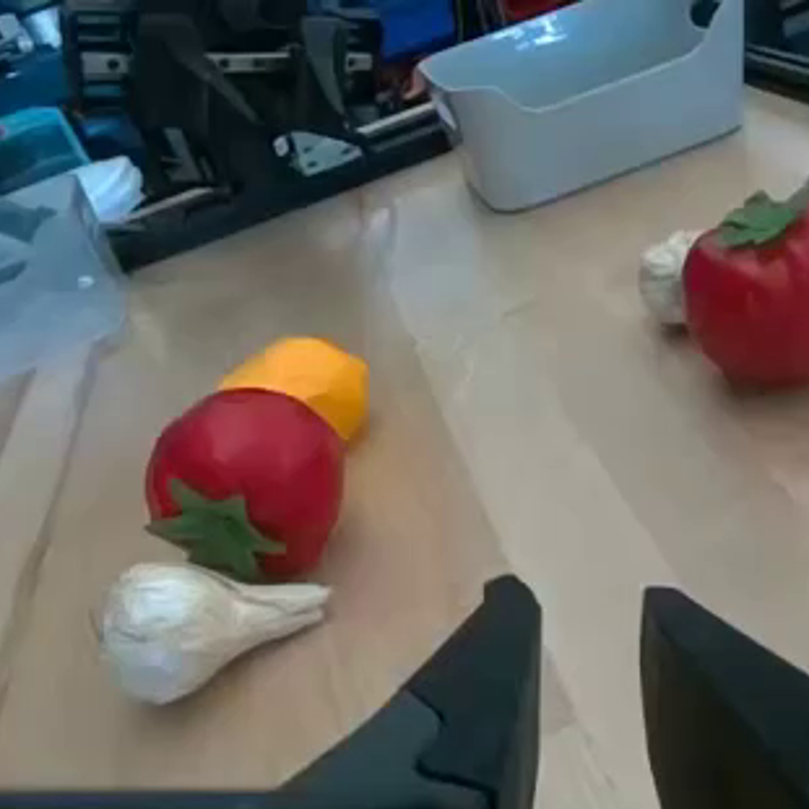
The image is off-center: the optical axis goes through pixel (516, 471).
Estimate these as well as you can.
Find the green calyx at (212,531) in the camera frame (x right, y up, z backward) and report its coordinates in centimetres.
Answer:
(-10.4, -1.9, -28.4)
quick one: x, y, z of the garlic bulb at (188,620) from the camera in centimetres? axes x right, y up, z backward.
Answer:
(-10.2, -4.5, -25.8)
